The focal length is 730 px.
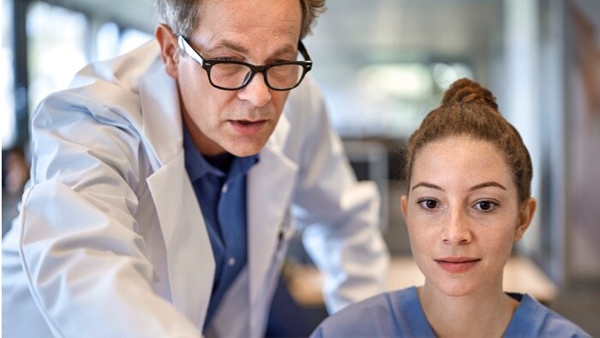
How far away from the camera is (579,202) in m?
4.08

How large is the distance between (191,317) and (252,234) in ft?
0.85

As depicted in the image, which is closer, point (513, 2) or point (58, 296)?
point (58, 296)

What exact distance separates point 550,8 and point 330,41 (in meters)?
7.74

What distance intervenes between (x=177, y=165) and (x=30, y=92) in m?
4.96

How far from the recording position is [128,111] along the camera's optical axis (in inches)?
44.5

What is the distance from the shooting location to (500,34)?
941 cm

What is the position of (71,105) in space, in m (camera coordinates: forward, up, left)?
(1.12, 0.10, 0.35)

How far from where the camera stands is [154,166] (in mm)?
1154

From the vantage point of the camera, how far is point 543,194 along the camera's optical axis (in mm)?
4777

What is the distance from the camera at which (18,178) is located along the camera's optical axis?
4090mm

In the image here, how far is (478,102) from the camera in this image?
3.79ft

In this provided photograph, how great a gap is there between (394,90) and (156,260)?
1307cm

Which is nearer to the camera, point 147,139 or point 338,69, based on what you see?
point 147,139

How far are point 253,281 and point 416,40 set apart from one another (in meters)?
10.9

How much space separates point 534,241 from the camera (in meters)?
5.14

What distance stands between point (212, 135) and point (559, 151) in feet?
11.2

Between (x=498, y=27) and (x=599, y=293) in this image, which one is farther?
(x=498, y=27)

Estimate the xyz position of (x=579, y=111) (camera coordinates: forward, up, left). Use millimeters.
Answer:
(4023, 313, -1530)

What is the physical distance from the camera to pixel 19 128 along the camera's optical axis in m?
5.65

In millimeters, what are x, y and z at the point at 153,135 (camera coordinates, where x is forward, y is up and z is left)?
(1150, 53, 229)

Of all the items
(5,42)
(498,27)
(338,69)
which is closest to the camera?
(5,42)

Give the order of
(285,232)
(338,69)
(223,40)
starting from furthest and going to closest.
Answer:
(338,69) > (285,232) > (223,40)
